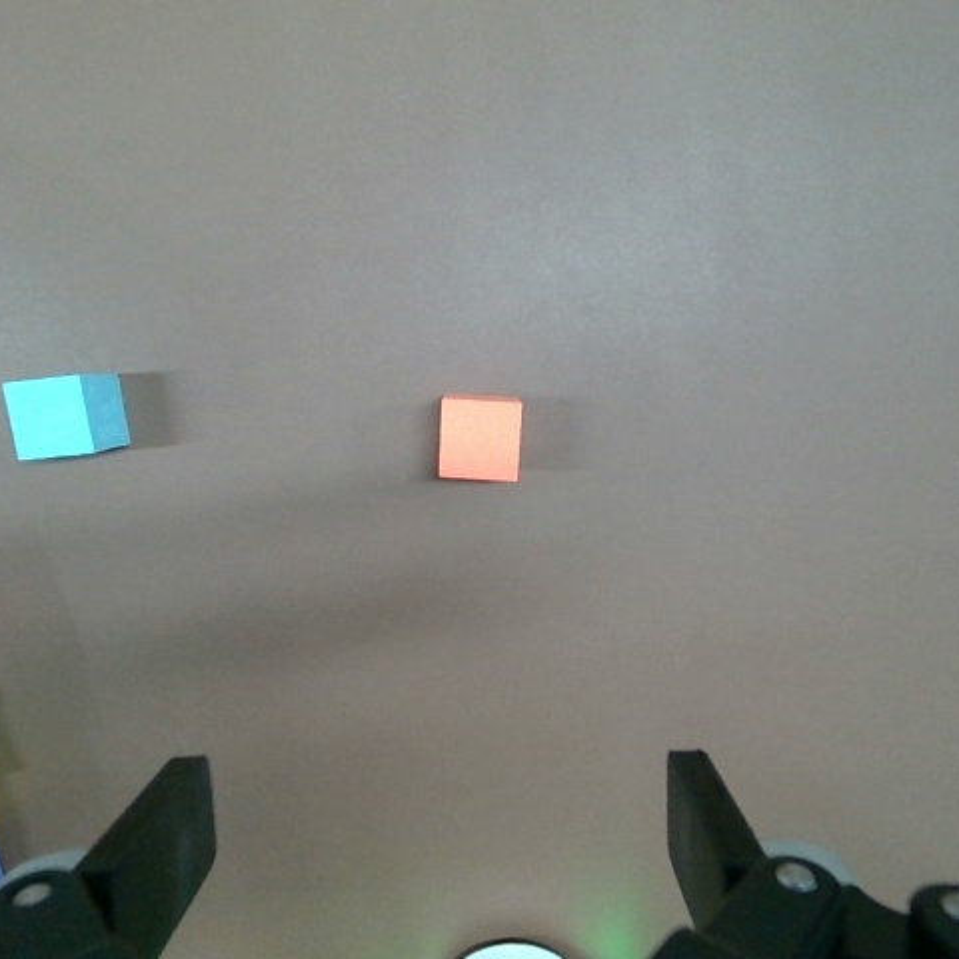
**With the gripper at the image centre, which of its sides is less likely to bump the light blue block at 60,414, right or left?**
Right

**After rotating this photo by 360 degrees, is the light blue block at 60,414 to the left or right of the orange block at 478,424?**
Left

